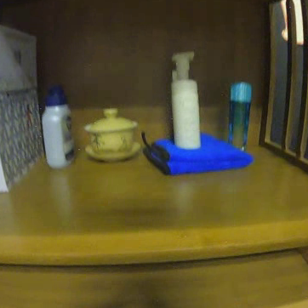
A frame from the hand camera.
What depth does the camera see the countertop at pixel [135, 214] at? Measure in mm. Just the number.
255
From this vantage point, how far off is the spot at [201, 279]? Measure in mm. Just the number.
295
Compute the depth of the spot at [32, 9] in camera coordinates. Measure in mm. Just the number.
430
